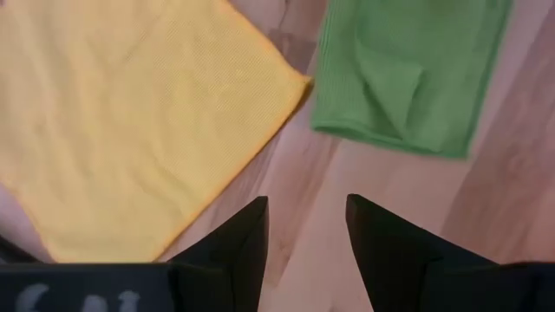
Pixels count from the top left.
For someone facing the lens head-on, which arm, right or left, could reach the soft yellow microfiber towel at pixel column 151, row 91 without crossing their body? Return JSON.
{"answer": "right"}
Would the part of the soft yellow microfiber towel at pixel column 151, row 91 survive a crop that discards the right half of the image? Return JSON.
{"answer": "yes"}
